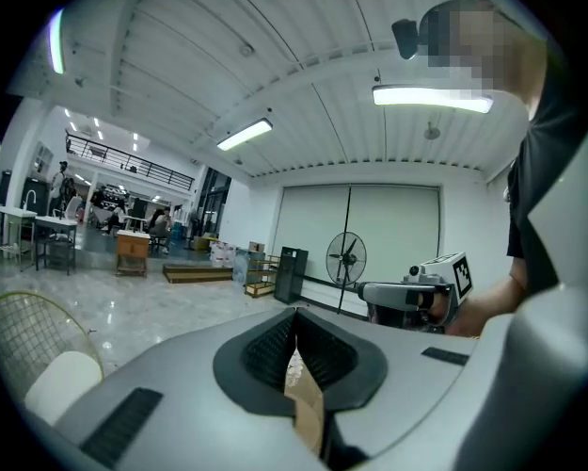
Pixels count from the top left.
Input: What is the distance between the spot at (256, 203) and the spot at (258, 237), measured point to point, in meters?
Output: Roughly 1.03 m.
Input: What's the distance from my viewpoint to the spot at (170, 251), in meters?
Output: Estimated at 3.29 m.
Input: The spot at (363, 250) and the spot at (381, 171): which one is nearer to the camera?
Output: The spot at (363, 250) is nearer.
Input: Along the viewing direction, how far away is the spot at (256, 203), in meters?
Output: I'd say 3.94 m.
Input: Compare the depth of the spot at (258, 237) and the spot at (242, 157); which is closer to the camera?
Output: Looks like the spot at (242, 157).
Input: In this picture, how far from the camera is the spot at (367, 135), in meters?
Output: I'd say 1.74 m.
